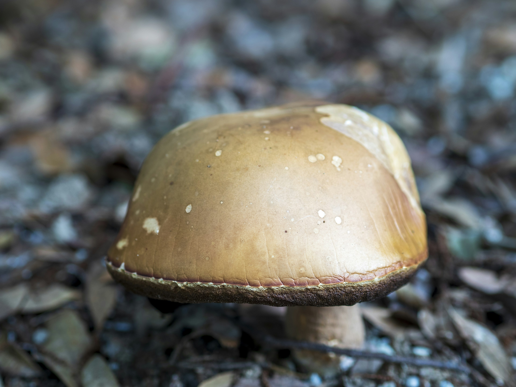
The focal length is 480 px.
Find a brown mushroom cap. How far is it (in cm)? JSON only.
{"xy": [272, 210], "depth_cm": 13.0}
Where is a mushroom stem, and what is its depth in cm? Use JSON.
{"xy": [324, 333], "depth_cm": 16.3}
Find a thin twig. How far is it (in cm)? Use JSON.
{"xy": [353, 351], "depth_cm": 15.9}
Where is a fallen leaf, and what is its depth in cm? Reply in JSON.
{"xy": [483, 346], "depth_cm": 17.3}
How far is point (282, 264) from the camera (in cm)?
12.6
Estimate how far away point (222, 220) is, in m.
0.131
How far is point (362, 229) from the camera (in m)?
0.132
